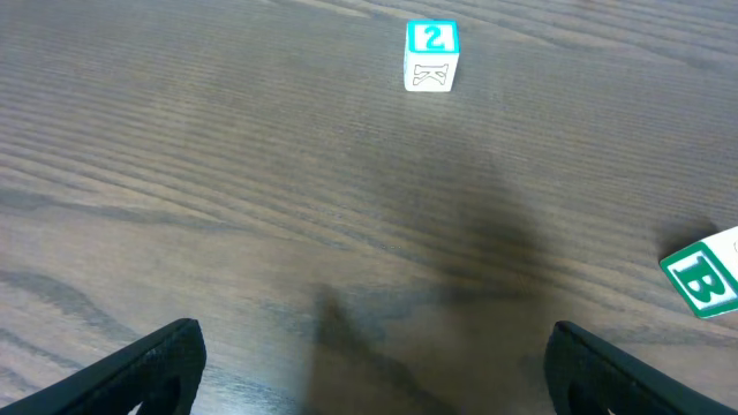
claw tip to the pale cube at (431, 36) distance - 18.5 cm.
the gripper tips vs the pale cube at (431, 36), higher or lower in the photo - Lower.
